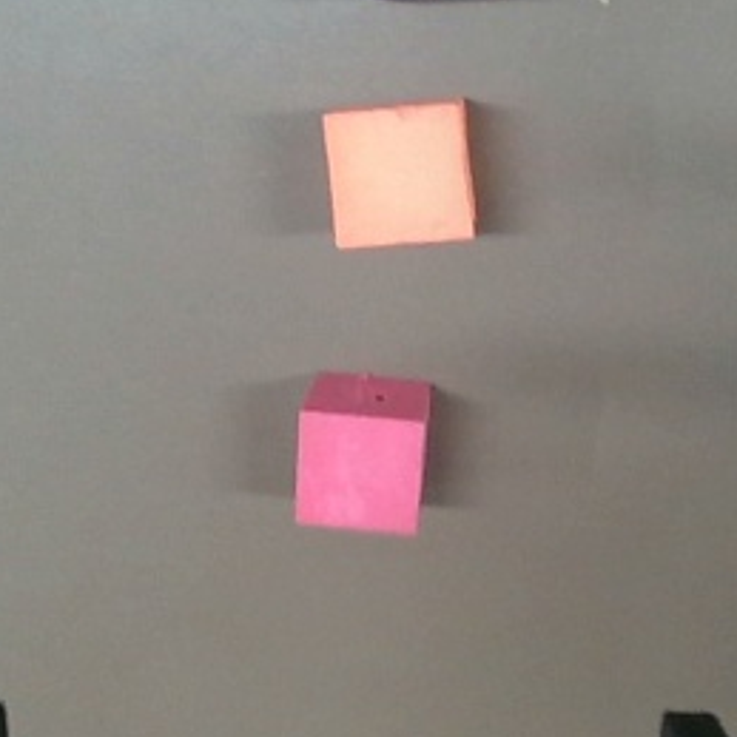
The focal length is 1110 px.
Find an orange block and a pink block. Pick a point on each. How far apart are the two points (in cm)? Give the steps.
Orange block: at (399, 160), depth ≈ 48.3 cm
Pink block: at (359, 465), depth ≈ 52.8 cm
Difference in the image plane ≈ 13.9 cm
Depth difference = 52.8 − 48.3 = 4.5 cm
Distance = √(difference in the image plane² + depth difference²) = √(13.9² + 4.5²) = 14.6 cm
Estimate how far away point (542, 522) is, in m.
0.59
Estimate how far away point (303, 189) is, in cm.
54.9
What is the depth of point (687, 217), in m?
0.54
